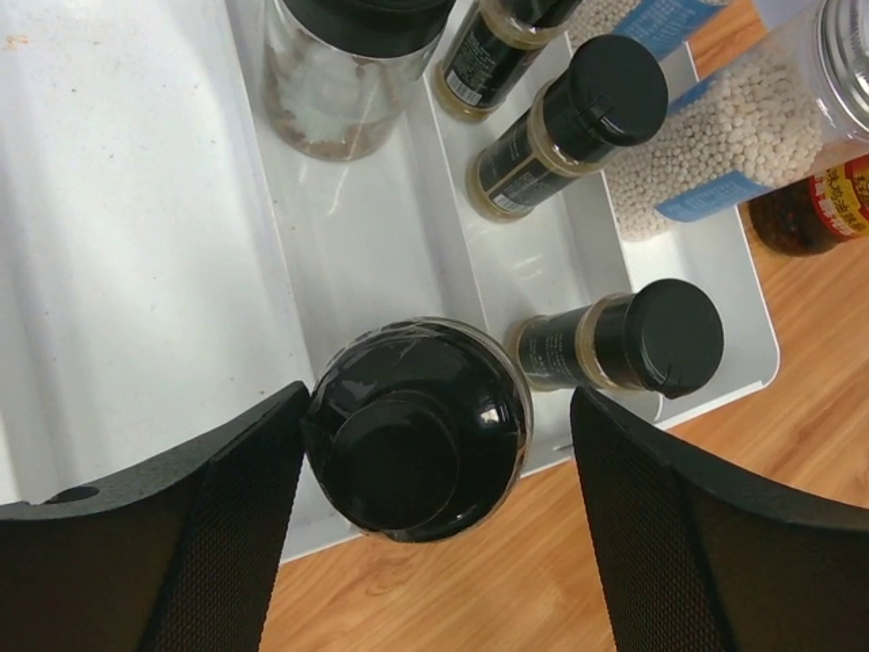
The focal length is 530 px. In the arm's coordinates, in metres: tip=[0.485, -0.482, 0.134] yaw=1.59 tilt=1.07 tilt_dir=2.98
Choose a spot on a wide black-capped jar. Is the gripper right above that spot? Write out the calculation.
Wide black-capped jar: pixel (416, 439)
Going straight down, the gripper lands at: (439, 403)
Error right in the image ≈ -0.018 m
Error up in the image ≈ -0.009 m
Image right, in the arm's axes = (cos(yaw), sin(yaw)) = (cos(1.59), sin(1.59)) = (-0.019, 1.000)
Image up, in the arm's axes = (-sin(yaw), cos(yaw)) = (-1.000, -0.019)
Move = error right × image right + error up × image up = -0.018 × (-0.019, 1.000) + (-0.009) × (-1.000, -0.019) = (0.009, -0.018) m
Goal = tip + move = (0.485, -0.482) + (0.009, -0.018) = (0.494, -0.500) m
Distance to move = √(0.009² + (-0.018)²) = 0.02012 m
Lined up (within 0.02 m)? 0.02012 ≥ 0.02, so no
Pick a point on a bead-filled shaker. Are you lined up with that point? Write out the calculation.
Bead-filled shaker: pixel (742, 135)
Going straight down, the gripper lands at: (439, 403)
Error right in the image ≈ 0.128 m
Error up in the image ≈ 0.111 m
Image right, in the arm's axes = (cos(yaw), sin(yaw)) = (cos(1.59), sin(1.59)) = (-0.019, 1.000)
Image up, in the arm's axes = (-sin(yaw), cos(yaw)) = (-1.000, -0.019)
Move = error right × image right + error up × image up = 0.128 × (-0.019, 1.000) + 0.111 × (-1.000, -0.019) = (-0.113, 0.126) m
Goal = tip + move = (0.485, -0.482) + (-0.113, 0.126) = (0.372, -0.356) m
Distance to move = √((-0.113)² + 0.126²) = 0.169 m
Lined up (within 0.02 m)? 0.169 ≥ 0.02, so no
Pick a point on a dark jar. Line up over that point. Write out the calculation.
Dark jar: pixel (812, 204)
Going straight down, the gripper lands at: (439, 403)
Error right in the image ≈ 0.250 m
Error up in the image ≈ 0.123 m
Image right, in the arm's axes = (cos(yaw), sin(yaw)) = (cos(1.59), sin(1.59)) = (-0.019, 1.000)
Image up, in the arm's axes = (-sin(yaw), cos(yaw)) = (-1.000, -0.019)
Move = error right × image right + error up × image up = 0.250 × (-0.019, 1.000) + 0.123 × (-1.000, -0.019) = (-0.128, 0.248) m
Goal = tip + move = (0.485, -0.482) + (-0.128, 0.248) = (0.357, -0.234) m
Distance to move = √((-0.128)² + 0.248²) = 0.279 m
Lined up before the move (within 0.02 m)? 0.279 ≥ 0.02, so no
